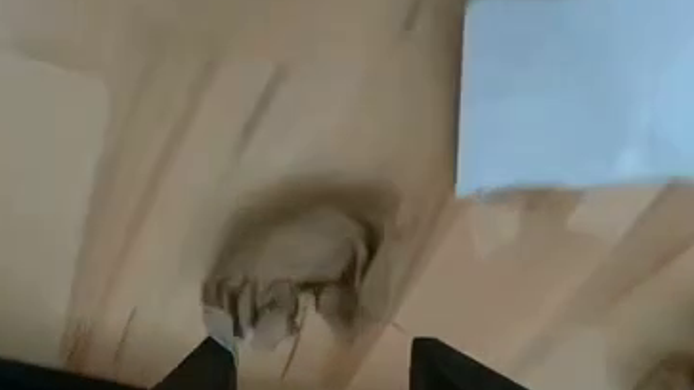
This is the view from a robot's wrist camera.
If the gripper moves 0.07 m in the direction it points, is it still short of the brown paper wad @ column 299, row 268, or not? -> no
